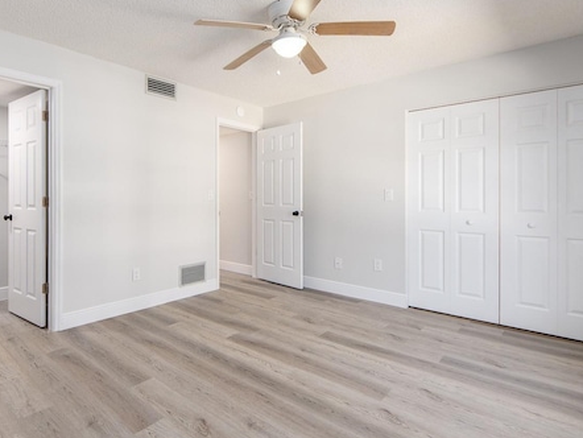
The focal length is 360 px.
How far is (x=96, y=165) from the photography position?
3.25m

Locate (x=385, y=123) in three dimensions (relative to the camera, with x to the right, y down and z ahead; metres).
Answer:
(1.02, -1.06, 3.84)

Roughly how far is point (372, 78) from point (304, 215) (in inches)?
72.5

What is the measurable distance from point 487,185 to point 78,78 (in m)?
3.81

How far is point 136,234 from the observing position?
3.62 metres

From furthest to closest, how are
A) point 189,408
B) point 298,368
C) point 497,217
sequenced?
point 497,217 > point 298,368 > point 189,408

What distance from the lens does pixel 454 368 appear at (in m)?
2.56

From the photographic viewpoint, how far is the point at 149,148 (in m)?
3.65

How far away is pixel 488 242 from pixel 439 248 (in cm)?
44

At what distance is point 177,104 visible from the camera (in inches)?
152

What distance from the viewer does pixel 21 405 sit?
2.07 metres

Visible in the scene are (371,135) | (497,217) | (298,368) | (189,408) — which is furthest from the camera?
(371,135)

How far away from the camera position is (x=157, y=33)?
2605 mm

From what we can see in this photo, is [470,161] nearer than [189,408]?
No

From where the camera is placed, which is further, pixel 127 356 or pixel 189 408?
pixel 127 356

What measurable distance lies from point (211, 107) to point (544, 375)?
154 inches

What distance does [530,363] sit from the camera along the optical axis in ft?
8.70

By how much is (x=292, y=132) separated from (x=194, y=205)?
1.50 metres

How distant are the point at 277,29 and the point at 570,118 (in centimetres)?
246

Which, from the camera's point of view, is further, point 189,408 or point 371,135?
point 371,135

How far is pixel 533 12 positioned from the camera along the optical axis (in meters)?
2.35

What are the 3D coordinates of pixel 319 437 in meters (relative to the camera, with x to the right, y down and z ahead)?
(0.13, 1.04, 1.87)

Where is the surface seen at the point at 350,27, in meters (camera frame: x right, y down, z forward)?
(0.34, -1.13, 2.01)
